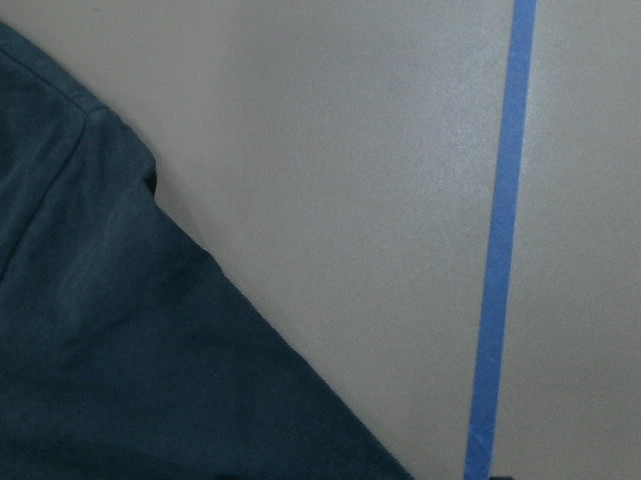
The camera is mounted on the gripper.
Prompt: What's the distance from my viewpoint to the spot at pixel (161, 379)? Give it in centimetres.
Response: About 19.5 cm from the camera.

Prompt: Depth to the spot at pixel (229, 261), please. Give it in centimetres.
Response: I'd estimate 20.6 cm.

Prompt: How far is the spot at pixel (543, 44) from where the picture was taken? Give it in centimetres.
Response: The camera is 21.5 cm from the spot at pixel (543, 44).

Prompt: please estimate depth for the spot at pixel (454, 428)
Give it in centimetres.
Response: 18.2 cm from the camera.

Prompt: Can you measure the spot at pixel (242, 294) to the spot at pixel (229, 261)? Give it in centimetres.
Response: That's roughly 1.6 cm.

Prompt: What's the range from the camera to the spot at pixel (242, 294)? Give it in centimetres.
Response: 20.2 cm.

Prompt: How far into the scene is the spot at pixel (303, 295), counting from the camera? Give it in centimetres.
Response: Somewhere near 19.9 cm.

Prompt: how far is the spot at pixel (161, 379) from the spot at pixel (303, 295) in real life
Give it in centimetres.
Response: Roughly 6.9 cm in a straight line.

